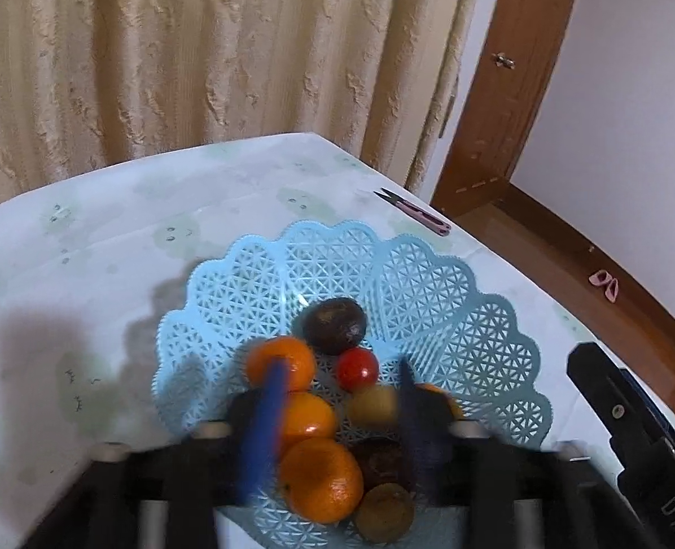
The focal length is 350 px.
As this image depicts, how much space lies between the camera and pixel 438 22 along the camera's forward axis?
676 mm

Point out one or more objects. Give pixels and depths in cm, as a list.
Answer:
- light blue lattice basket (429, 264): 24.6 cm
- red tomato (358, 369): 19.6 cm
- brown kiwi (384, 513): 11.9 cm
- dark plum (334, 325): 21.5 cm

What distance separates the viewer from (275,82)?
2.174ft

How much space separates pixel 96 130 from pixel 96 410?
1.828 feet

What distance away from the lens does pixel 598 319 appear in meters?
1.572

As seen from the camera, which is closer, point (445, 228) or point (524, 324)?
point (524, 324)

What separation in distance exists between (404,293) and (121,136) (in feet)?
1.658

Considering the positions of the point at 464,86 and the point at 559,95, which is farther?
the point at 559,95

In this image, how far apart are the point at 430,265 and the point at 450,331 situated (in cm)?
5.0

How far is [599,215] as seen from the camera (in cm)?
178.4

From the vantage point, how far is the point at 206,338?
18.4 centimetres

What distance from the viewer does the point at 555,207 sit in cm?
202.2

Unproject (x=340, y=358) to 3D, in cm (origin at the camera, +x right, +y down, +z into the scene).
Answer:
(0.2, 5.0, 20.3)

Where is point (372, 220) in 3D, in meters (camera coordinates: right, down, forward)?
(0.037, -0.057, 0.364)

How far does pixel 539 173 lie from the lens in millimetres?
2026

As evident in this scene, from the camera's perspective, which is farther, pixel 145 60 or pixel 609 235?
pixel 609 235

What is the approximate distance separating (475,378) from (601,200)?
2.297 metres

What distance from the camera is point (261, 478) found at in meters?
0.069
